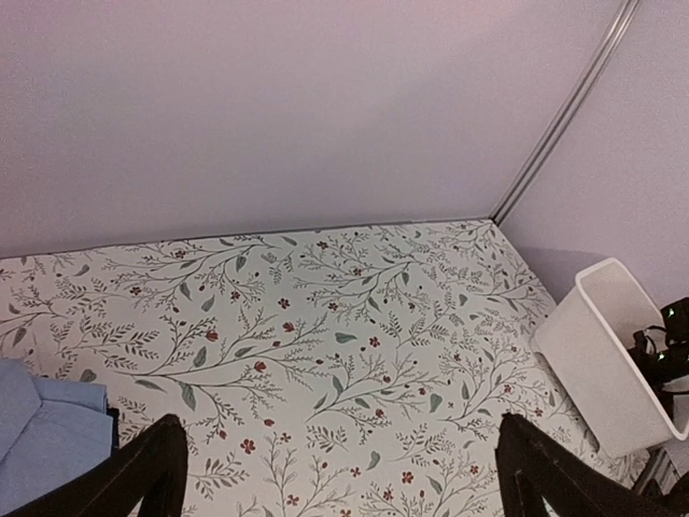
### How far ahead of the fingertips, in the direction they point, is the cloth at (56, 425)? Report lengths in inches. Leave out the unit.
3.1

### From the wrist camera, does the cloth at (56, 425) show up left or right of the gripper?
left

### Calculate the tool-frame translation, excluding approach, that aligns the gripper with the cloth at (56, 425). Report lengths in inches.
left 9.8; down 5.8

